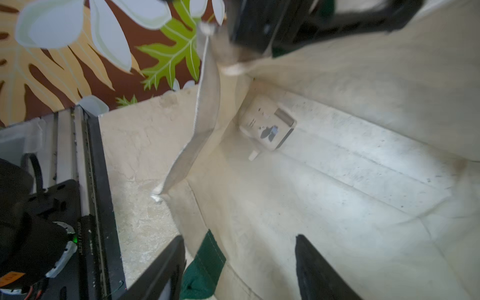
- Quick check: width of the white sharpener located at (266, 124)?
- 3 inches
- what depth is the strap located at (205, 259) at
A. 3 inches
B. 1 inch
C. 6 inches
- C
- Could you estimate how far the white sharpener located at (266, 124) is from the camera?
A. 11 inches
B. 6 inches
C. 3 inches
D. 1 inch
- A
